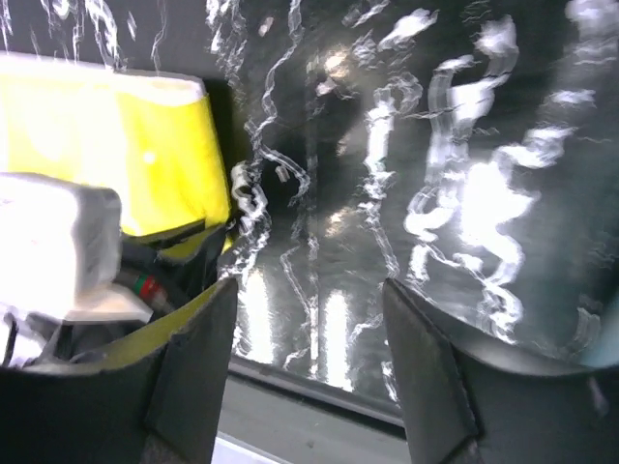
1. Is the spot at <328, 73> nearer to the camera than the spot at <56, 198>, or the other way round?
spot at <56, 198>
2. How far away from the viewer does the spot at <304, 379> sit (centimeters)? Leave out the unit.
36.1
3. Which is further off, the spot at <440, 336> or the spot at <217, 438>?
spot at <217, 438>
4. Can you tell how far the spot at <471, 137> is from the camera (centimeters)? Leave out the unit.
20.5
